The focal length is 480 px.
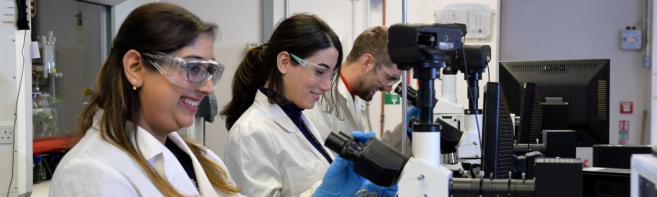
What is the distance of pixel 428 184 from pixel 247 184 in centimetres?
80

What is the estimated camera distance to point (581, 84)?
77.7 inches

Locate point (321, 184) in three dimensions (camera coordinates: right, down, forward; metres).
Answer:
(-0.02, 0.22, 1.23)

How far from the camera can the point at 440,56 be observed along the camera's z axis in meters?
0.81

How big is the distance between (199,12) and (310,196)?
3.23 meters

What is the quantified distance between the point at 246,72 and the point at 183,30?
72 cm

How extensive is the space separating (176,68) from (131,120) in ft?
0.48

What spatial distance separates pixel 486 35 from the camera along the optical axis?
4180 millimetres

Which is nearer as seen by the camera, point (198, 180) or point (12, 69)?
point (198, 180)

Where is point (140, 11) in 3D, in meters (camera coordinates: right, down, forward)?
(-0.41, -0.19, 1.05)

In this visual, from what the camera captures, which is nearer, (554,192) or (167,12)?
(554,192)

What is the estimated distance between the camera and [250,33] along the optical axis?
4445 millimetres

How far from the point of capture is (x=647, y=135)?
14.6ft

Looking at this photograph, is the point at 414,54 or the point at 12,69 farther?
the point at 12,69

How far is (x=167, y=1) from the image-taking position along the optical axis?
14.2 feet

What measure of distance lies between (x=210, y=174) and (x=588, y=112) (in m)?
1.56

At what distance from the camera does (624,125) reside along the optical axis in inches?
179

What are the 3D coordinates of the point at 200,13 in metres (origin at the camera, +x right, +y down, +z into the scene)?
(-1.14, -0.76, 4.30)

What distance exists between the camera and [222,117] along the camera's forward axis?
1.91 meters

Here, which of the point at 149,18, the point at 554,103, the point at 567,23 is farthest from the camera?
the point at 567,23

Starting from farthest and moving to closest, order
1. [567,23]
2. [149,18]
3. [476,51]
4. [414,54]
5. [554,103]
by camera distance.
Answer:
[567,23] → [554,103] → [476,51] → [149,18] → [414,54]

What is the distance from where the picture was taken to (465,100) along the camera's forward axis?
4.17 metres

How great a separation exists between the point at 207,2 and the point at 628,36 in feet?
12.6
